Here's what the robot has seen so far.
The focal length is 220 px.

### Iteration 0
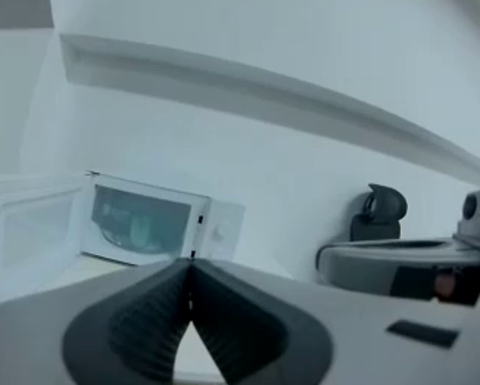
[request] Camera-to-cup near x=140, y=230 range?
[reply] ~614 mm.
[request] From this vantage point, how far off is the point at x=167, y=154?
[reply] ~829 mm.

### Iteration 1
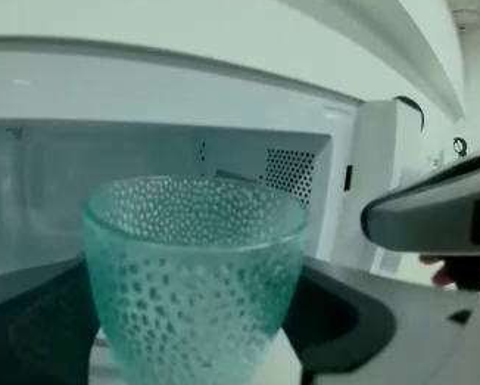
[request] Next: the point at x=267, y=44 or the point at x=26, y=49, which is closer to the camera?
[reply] The point at x=26, y=49.
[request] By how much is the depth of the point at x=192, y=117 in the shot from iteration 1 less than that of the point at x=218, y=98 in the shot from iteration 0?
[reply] 753 mm.
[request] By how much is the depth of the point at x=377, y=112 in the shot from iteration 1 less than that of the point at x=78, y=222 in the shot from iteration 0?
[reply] 326 mm.
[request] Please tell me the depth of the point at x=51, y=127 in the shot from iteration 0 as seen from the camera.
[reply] ~642 mm.
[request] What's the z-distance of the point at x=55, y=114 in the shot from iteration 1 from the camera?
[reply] ~64 mm.
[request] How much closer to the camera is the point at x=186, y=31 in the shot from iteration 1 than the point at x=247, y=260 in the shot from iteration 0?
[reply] 597 mm.
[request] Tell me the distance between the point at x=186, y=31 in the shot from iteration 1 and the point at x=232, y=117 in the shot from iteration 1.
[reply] ~352 mm.
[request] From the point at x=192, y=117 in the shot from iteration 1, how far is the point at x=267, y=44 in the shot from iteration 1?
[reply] ~471 mm.
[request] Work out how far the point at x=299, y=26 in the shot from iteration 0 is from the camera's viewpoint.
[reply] ~728 mm.
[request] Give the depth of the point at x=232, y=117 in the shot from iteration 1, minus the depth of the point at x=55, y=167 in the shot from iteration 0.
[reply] -599 mm.
